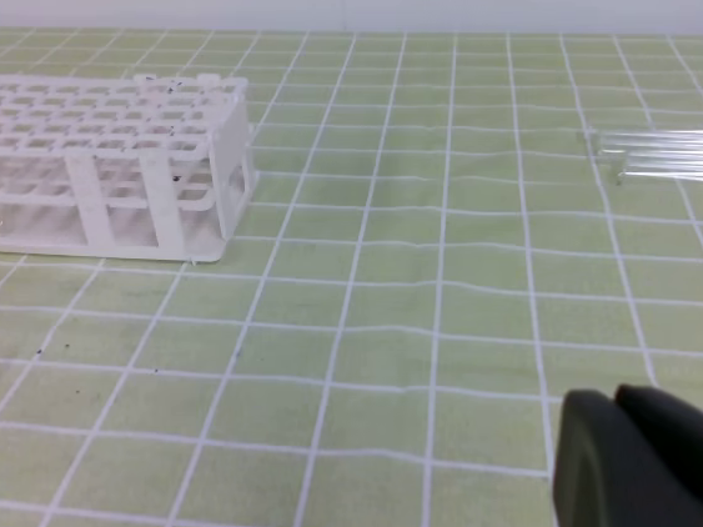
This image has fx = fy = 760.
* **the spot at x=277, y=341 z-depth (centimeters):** 36.8
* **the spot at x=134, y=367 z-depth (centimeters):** 35.4
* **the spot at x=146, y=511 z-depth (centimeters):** 28.7
